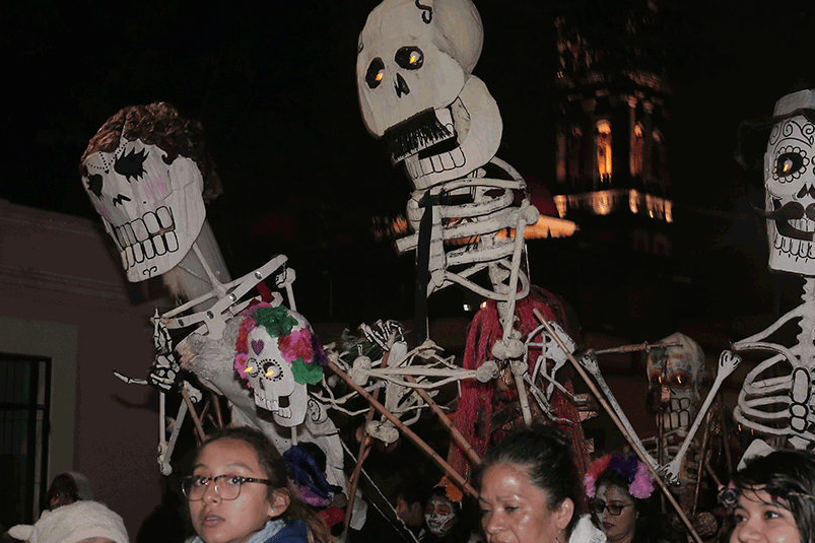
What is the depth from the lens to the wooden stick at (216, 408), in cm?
546.9
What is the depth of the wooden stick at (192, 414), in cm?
503.5
